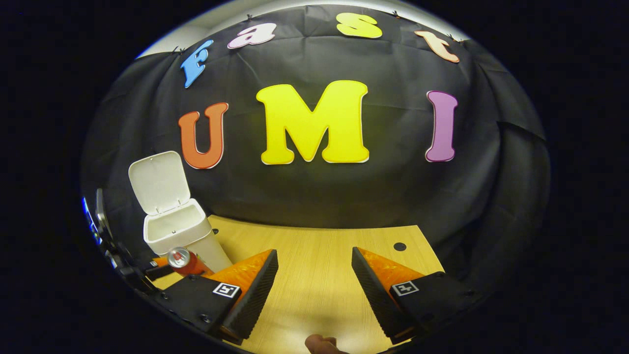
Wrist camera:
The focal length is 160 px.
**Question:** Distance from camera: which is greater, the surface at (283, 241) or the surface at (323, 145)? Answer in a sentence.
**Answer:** Seen from the camera, of the surface at (283, 241) and the surface at (323, 145) the further one is the surface at (283, 241).

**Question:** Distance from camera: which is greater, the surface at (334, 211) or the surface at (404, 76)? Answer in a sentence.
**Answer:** Seen from the camera, of the surface at (334, 211) and the surface at (404, 76) the further one is the surface at (334, 211).

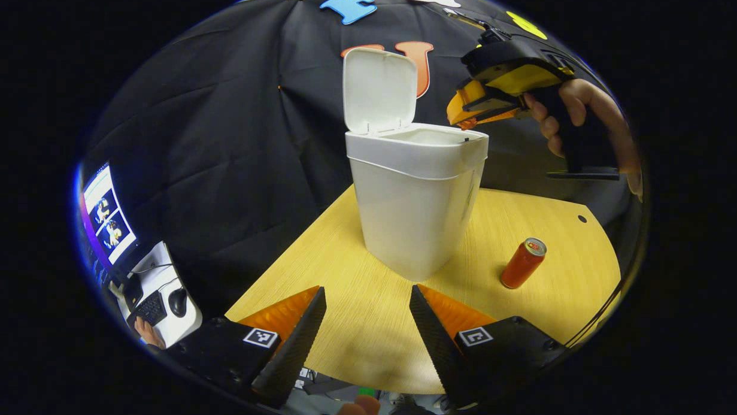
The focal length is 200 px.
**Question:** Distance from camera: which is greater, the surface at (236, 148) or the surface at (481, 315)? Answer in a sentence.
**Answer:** Seen from the camera, of the surface at (236, 148) and the surface at (481, 315) the further one is the surface at (236, 148).

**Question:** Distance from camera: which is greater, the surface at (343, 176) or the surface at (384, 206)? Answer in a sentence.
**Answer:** Seen from the camera, of the surface at (343, 176) and the surface at (384, 206) the further one is the surface at (343, 176).

